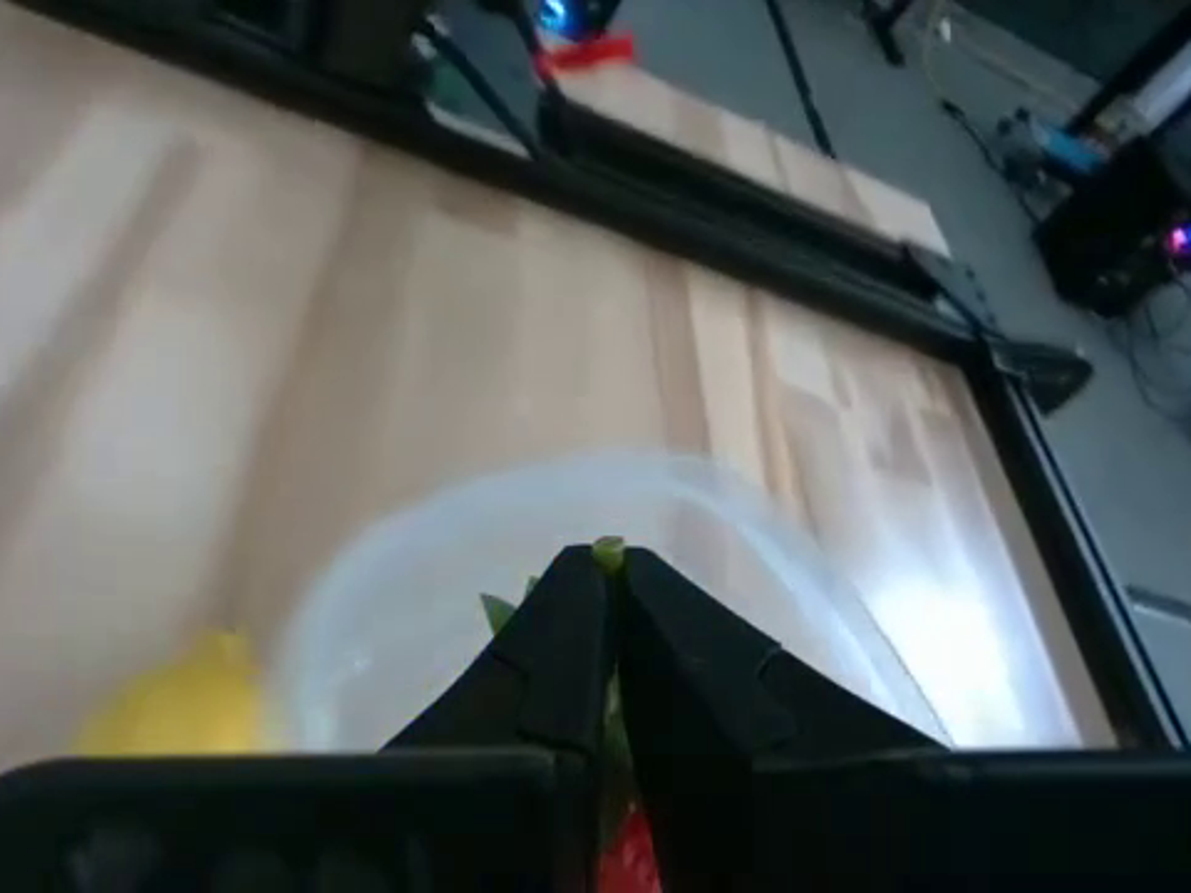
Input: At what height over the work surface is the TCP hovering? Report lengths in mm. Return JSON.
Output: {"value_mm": 128}
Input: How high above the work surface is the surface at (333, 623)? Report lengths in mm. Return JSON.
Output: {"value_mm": 45}
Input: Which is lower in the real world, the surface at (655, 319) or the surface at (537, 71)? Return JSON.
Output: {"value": "surface at (655, 319)"}
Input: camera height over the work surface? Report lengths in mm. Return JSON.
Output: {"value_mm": 213}
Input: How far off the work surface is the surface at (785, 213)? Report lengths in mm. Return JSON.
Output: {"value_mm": 18}
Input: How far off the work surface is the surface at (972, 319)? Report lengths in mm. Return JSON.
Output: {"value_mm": 20}
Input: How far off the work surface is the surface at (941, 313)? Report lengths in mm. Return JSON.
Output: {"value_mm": 17}
